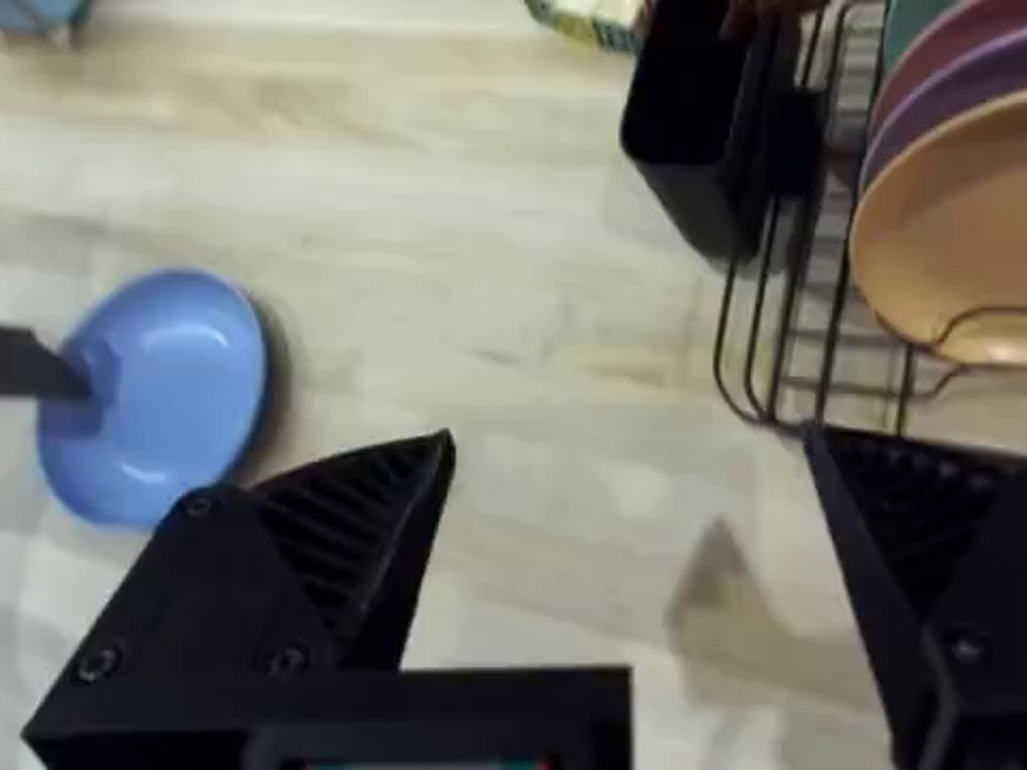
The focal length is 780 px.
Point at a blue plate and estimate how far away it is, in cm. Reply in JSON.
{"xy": [165, 349], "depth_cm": 55.0}
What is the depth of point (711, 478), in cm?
43.0
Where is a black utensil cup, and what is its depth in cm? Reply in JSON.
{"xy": [711, 82], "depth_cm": 39.7}
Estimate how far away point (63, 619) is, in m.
0.51
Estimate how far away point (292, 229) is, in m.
0.56
